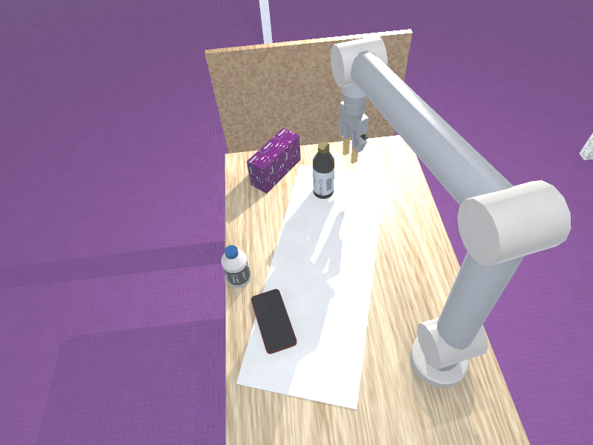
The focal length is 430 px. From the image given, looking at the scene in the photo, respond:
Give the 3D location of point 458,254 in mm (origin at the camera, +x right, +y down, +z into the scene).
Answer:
(718, 140, 1886)

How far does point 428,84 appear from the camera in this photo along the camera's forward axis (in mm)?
2631

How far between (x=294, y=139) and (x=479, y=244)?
76.2 centimetres

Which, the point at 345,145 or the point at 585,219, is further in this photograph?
the point at 585,219

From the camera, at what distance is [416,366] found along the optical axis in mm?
881

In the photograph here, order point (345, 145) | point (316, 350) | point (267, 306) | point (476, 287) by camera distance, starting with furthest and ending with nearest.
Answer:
point (345, 145)
point (267, 306)
point (316, 350)
point (476, 287)

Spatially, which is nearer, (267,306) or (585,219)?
(267,306)

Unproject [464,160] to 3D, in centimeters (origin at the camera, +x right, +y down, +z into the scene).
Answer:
(23.6, -8.7, 59.9)

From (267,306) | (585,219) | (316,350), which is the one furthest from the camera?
(585,219)

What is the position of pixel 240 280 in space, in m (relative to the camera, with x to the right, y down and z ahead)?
(-0.134, 0.140, 1.021)

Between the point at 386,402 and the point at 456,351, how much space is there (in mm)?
196

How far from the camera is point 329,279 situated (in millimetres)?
1047

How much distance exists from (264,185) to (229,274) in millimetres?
313

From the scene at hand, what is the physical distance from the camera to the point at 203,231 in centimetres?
202.8

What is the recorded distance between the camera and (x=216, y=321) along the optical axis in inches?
68.71

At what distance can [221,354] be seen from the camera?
5.452 ft

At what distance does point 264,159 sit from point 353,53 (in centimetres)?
39.9

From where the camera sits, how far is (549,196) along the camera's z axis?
518mm

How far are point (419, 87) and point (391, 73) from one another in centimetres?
197.9

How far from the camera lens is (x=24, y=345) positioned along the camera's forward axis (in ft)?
5.650

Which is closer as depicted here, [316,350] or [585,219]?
[316,350]

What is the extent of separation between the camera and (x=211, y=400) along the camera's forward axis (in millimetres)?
1558

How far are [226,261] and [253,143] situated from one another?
0.648 metres
